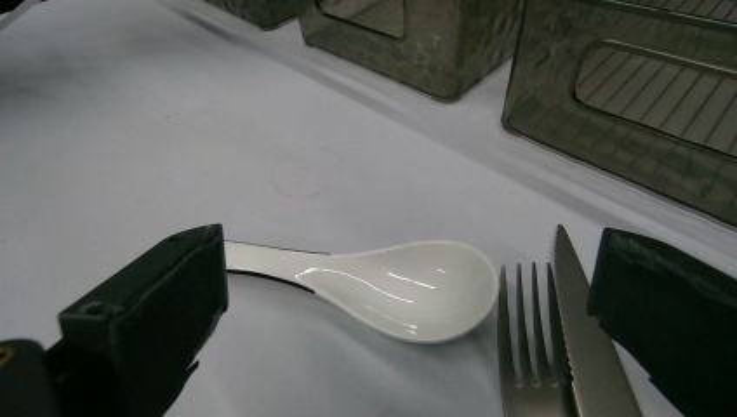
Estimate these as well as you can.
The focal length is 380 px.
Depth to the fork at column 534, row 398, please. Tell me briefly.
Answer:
About 4.8 in.
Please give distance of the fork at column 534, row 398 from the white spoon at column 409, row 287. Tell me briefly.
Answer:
Roughly 2.2 in in a straight line.
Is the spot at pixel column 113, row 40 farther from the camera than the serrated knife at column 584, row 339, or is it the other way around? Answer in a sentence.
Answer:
The spot at pixel column 113, row 40 sits farther back.
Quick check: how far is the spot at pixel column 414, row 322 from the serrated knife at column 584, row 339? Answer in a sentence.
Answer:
It comes to 2.4 in.
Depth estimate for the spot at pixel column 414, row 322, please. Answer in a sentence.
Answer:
I'd say 5.5 in.
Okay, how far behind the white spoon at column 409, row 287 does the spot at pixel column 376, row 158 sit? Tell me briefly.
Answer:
Close to 2.4 in.
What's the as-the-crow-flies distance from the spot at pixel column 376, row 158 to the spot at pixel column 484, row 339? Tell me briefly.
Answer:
Roughly 4.3 in.
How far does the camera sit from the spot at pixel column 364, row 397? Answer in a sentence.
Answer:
It's 5.2 in away.
